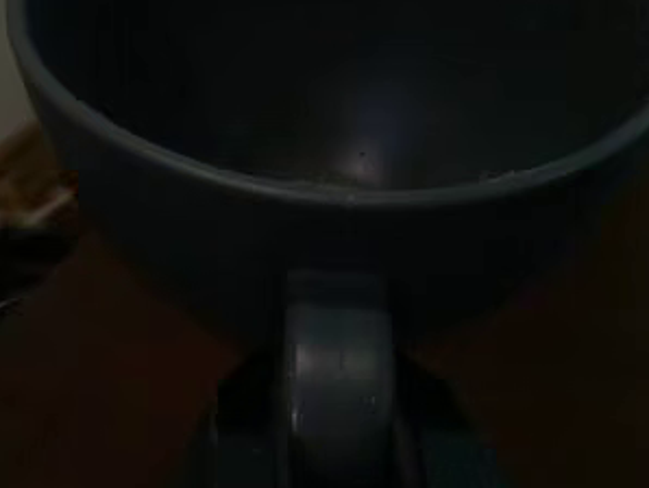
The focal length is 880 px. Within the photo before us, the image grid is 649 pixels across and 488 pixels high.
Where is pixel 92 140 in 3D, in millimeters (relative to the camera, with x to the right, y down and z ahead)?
(-26, -12, 96)

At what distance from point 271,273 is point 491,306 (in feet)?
0.095

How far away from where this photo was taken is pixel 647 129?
10.2cm

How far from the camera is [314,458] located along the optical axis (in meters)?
0.090

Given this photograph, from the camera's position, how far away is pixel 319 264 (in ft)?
0.316

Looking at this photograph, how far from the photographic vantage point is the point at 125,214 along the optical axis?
0.341ft

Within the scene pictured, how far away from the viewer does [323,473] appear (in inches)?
3.57

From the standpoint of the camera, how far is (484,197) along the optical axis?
90 mm

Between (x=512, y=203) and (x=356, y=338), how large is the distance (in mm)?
21

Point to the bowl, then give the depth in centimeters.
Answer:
[360, 79], 17.4 centimeters

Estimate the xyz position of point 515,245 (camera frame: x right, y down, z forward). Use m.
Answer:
(0.020, 0.000, 0.099)

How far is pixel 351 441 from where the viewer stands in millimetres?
89

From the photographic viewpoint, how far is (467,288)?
103 mm

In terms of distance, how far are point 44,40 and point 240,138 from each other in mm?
58
